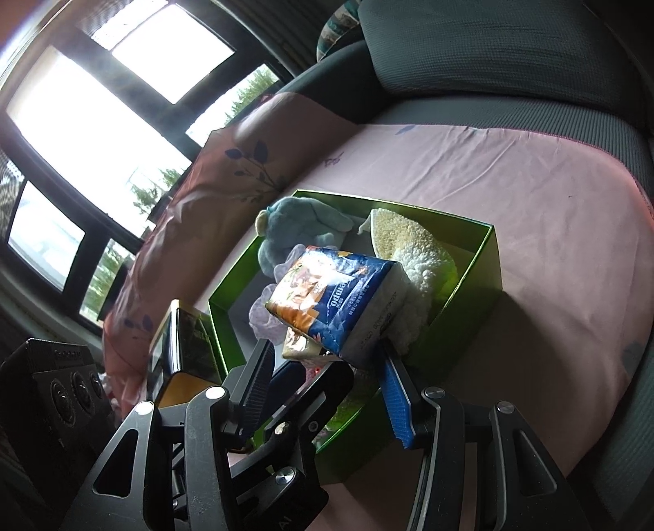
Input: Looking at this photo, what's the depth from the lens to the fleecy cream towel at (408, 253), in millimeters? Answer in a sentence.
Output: The camera sees the fleecy cream towel at (408, 253) at a depth of 133 mm.
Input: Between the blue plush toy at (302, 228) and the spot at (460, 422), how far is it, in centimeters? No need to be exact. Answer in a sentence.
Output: The spot at (460, 422) and the blue plush toy at (302, 228) sit about 23 cm from each other.
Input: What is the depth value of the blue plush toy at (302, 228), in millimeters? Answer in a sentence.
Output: From the lens, the blue plush toy at (302, 228) is about 264 mm away.
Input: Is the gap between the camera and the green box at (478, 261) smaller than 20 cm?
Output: Yes
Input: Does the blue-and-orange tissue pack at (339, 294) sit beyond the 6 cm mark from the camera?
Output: Yes
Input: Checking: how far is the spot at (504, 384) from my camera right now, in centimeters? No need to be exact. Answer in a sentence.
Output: The spot at (504, 384) has a depth from the camera of 12 cm.
